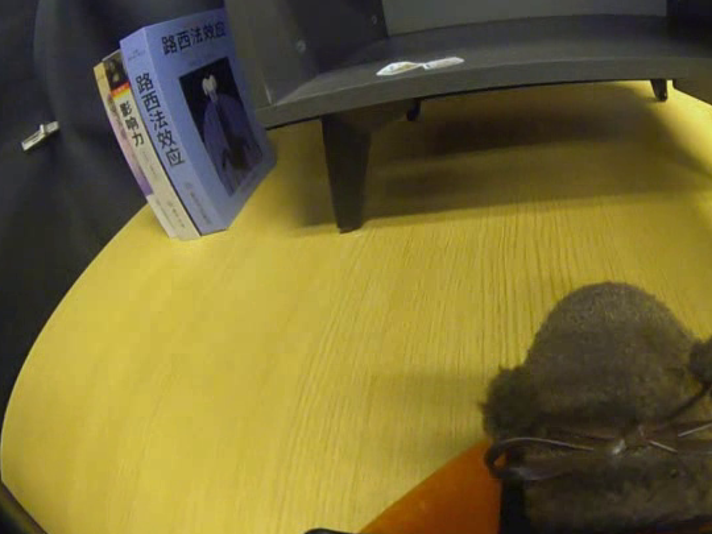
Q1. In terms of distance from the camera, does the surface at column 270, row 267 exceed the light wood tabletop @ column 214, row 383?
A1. yes

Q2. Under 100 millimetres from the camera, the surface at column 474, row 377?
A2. no

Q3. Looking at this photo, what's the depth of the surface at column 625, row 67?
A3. 17.5 centimetres

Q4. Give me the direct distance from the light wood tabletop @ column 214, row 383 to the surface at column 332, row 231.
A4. 16.5 centimetres

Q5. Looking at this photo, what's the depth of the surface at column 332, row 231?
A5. 35.5 centimetres

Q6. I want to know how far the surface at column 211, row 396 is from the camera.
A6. 25.9 centimetres

